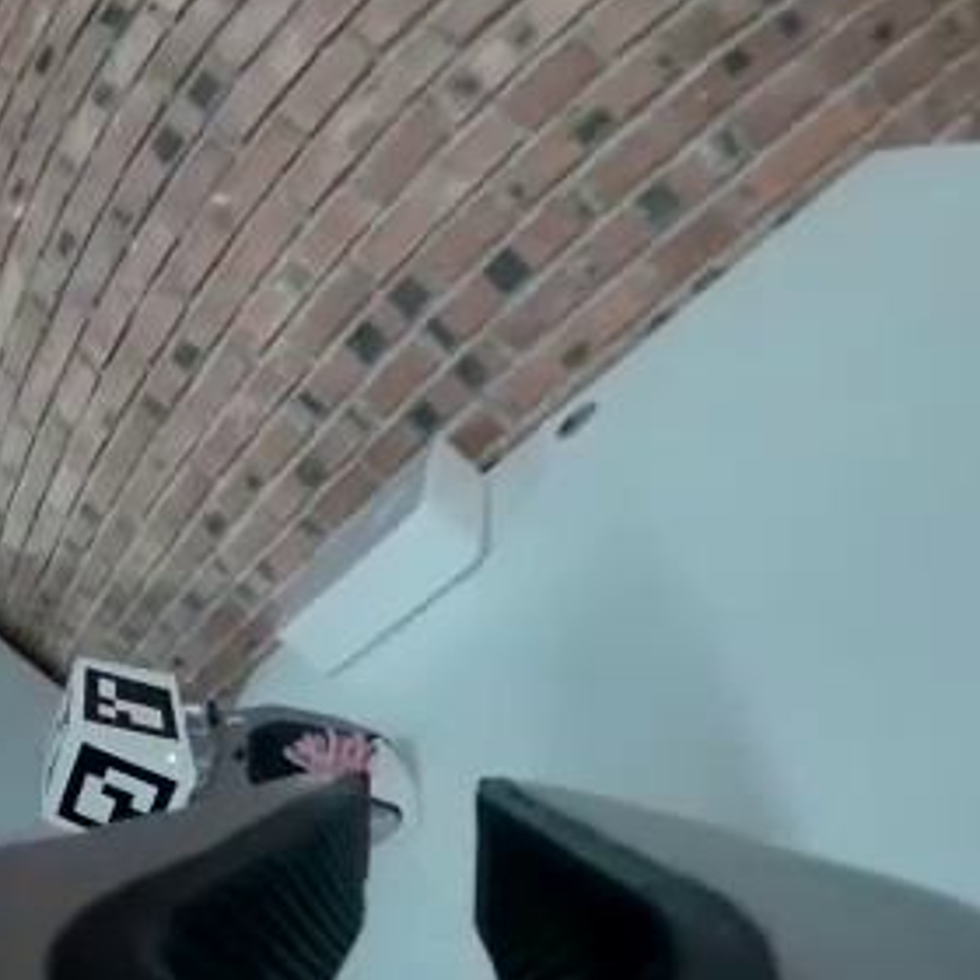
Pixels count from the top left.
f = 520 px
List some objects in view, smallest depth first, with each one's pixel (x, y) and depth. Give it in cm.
black and white marker cube: [120, 747], 21.4 cm
white box: [425, 530], 49.7 cm

